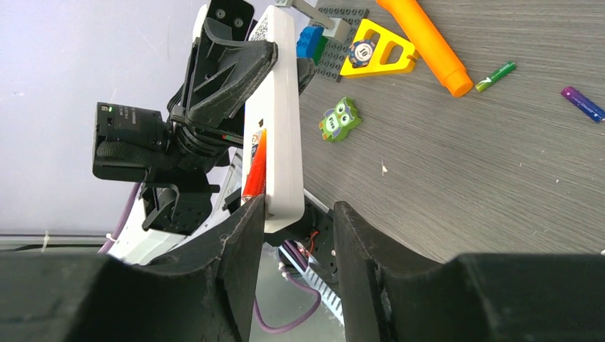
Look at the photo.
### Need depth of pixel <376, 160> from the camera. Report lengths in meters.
0.457 m

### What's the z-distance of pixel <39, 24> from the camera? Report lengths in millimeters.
463 mm

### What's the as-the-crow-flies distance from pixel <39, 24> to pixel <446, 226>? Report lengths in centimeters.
64.8 cm

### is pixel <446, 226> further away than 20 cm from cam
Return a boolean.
True

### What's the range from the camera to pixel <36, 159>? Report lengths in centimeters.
53.5 cm

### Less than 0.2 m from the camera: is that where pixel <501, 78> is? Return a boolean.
False

